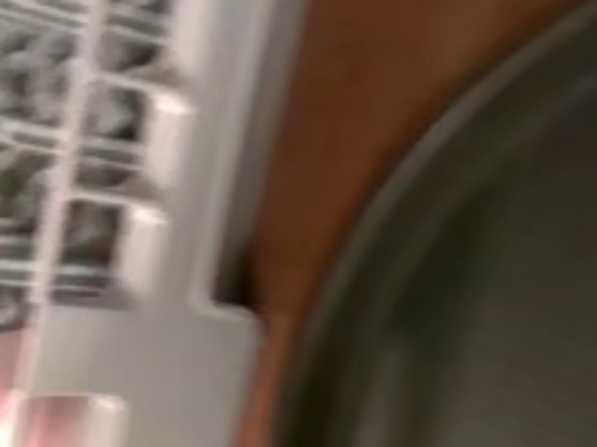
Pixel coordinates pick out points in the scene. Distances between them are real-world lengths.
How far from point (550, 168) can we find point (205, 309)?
12.8cm

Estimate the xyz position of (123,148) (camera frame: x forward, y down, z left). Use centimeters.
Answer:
(32.0, -2.6, 6.2)

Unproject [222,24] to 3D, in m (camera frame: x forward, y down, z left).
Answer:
(0.326, -0.069, 0.028)

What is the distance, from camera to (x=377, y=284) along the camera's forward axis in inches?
12.97

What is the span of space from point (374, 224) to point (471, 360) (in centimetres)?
5.3

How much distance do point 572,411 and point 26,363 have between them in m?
0.169

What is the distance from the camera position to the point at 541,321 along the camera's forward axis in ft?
0.967

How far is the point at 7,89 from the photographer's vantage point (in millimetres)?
485

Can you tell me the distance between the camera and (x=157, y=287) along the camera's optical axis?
1.082 ft

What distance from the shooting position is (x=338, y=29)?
36.2 cm

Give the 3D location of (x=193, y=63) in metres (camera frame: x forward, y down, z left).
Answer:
(0.323, -0.055, 0.037)

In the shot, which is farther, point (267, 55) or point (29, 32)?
point (29, 32)

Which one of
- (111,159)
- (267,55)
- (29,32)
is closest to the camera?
(111,159)

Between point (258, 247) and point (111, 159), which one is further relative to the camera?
point (258, 247)

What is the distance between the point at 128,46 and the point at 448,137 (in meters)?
0.108

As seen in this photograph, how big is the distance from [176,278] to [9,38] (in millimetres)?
226

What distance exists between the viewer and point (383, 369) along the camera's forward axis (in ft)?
1.077

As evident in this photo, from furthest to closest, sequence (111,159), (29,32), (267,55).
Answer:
(29,32) → (267,55) → (111,159)

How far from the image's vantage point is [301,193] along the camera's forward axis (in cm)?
36.4

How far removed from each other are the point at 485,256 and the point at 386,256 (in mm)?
33

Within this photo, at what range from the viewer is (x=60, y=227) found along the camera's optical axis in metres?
0.299

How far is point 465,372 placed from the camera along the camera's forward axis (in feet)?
1.013

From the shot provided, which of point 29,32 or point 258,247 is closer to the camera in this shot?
point 258,247
